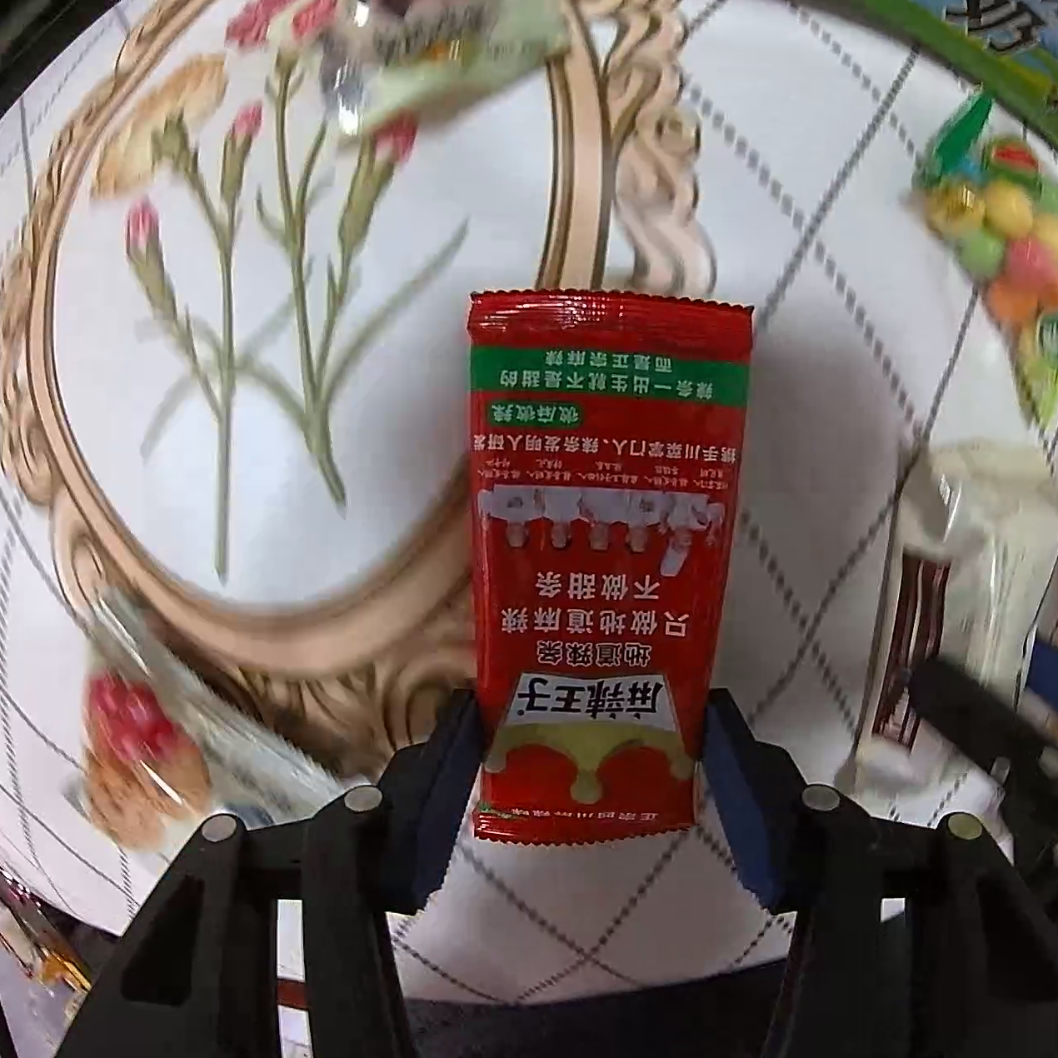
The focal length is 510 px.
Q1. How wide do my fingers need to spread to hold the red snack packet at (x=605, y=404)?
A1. approximately 4.8 cm

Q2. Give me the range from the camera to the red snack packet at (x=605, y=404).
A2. approximately 8.4 cm

